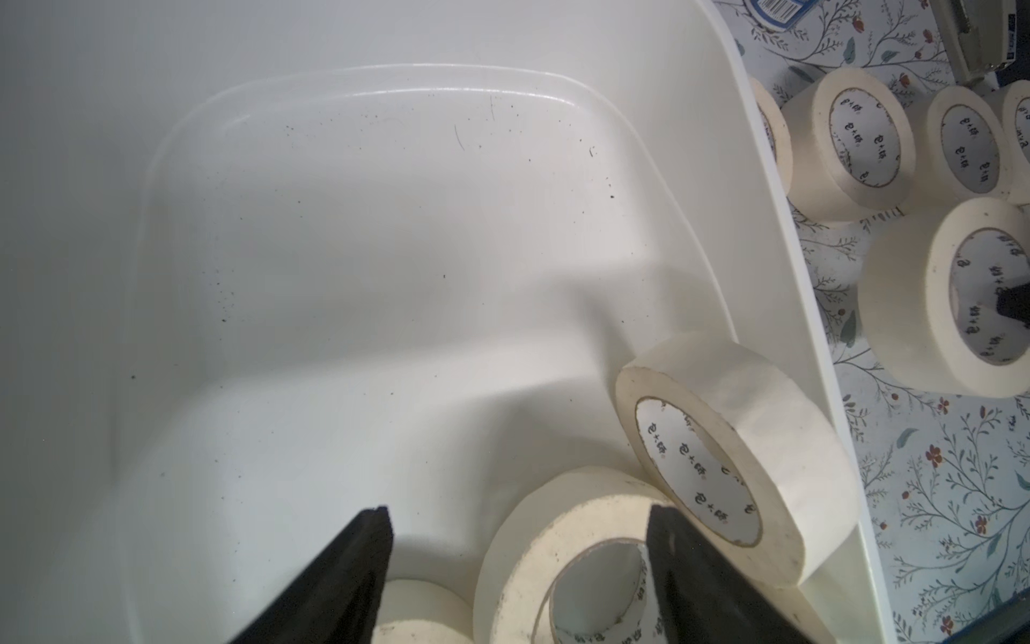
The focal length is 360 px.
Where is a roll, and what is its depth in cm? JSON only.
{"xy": [845, 119], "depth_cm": 32.4}
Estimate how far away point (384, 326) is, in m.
0.21
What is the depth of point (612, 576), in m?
0.23
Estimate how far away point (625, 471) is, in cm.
24.1
